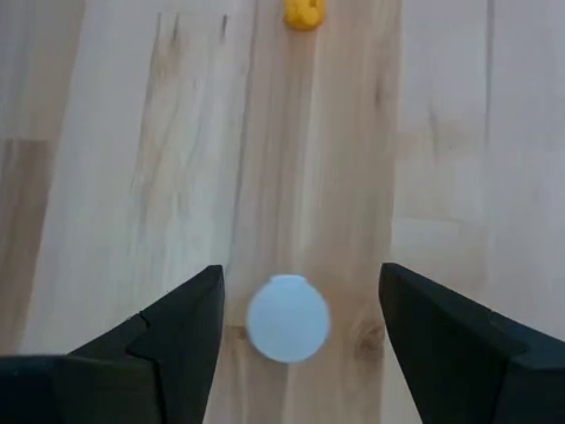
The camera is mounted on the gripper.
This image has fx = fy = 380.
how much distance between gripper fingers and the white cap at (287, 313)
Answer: The fingertips are 0.7 inches from the white cap at (287, 313).
